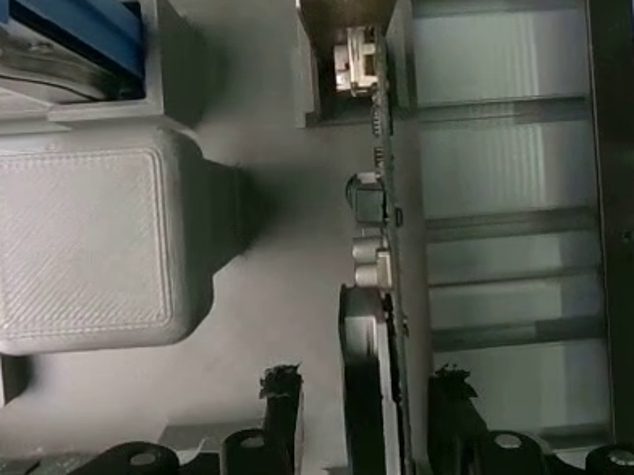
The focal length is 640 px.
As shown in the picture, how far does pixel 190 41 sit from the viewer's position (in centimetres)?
20.6

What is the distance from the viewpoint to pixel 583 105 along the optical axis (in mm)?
220

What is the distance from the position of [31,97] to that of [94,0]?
0.126 ft

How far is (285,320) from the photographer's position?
0.223m

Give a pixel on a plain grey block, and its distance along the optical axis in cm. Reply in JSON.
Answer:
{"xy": [81, 238], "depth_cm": 8.0}

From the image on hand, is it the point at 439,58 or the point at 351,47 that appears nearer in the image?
the point at 351,47

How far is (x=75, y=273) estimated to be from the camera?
8.0 cm

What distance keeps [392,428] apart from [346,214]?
0.090 meters

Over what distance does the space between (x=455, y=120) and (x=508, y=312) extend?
0.234ft

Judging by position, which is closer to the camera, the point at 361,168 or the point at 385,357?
the point at 385,357

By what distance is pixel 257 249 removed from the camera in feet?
0.727

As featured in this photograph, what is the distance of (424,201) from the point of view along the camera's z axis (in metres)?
0.225

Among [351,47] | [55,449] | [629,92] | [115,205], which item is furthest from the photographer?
[55,449]

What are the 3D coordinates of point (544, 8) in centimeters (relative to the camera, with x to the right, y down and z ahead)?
(8.0, -8.0, 21.8)

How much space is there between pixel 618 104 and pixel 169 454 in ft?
0.584

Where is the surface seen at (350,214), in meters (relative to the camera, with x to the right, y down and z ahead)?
(0.012, -0.008, 0.221)

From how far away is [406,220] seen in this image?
22.3 centimetres

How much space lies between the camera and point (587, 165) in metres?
0.222
